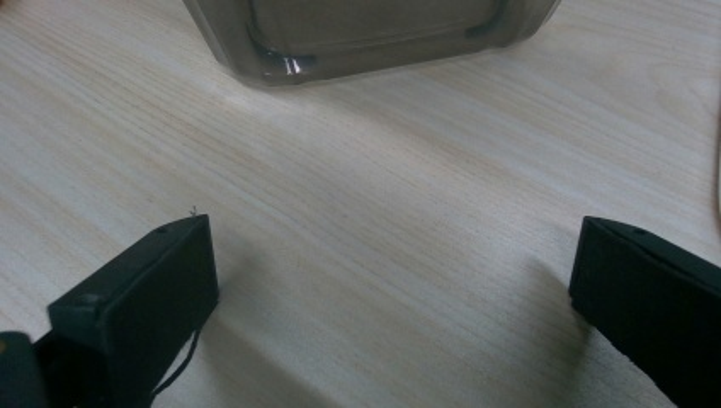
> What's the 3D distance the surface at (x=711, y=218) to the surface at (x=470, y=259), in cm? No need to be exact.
Somewhere around 7 centimetres.
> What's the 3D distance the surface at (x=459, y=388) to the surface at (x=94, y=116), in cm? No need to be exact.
Somewhere around 14 centimetres.
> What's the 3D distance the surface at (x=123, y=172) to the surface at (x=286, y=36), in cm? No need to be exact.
Somewhere around 7 centimetres.
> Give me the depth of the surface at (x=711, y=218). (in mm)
I'd estimate 107 millimetres.
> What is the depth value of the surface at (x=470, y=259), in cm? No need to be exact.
It's roughly 10 centimetres from the lens.
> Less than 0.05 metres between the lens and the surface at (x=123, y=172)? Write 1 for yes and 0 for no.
0
